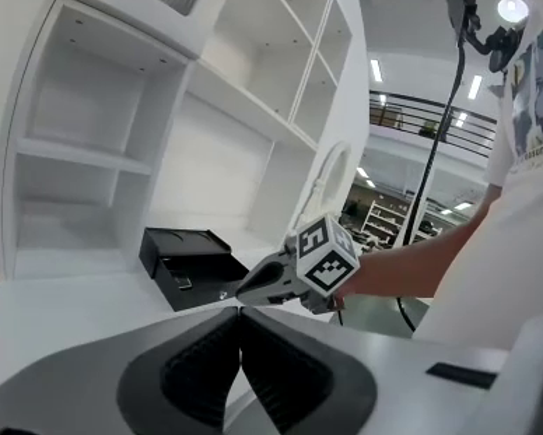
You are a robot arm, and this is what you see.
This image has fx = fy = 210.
Q1. Please report the distance between the lens and the spot at (234, 140).
A1. About 831 mm.

Q2. Depth comparison between the spot at (76, 53) and the spot at (333, 168): which is farther?
A2. The spot at (333, 168).

Q3. From the camera's point of view, is the spot at (382, 72) or the spot at (344, 181) farther away?
A3. The spot at (382, 72).

Q4. Which is at a greater distance from the camera, the spot at (70, 297) or the spot at (223, 58)?
A4. The spot at (223, 58).

